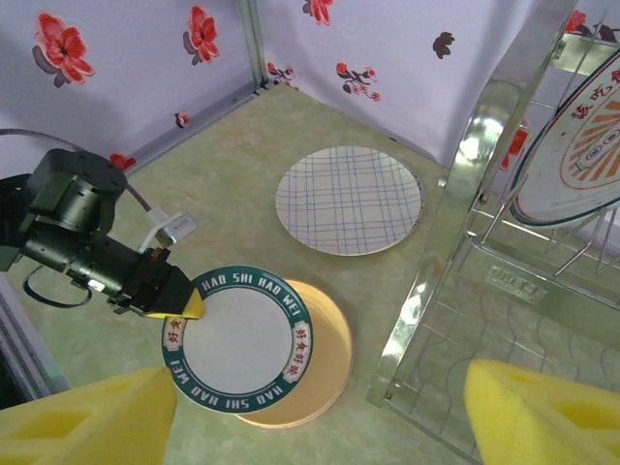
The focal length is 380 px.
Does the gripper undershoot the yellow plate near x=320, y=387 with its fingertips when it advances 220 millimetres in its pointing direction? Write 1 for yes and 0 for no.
1

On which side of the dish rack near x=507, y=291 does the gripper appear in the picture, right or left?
Left

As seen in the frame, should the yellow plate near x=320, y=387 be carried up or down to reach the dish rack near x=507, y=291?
Up

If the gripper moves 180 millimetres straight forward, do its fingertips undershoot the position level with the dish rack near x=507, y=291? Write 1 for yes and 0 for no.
0

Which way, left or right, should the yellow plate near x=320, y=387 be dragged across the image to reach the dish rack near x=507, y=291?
Right

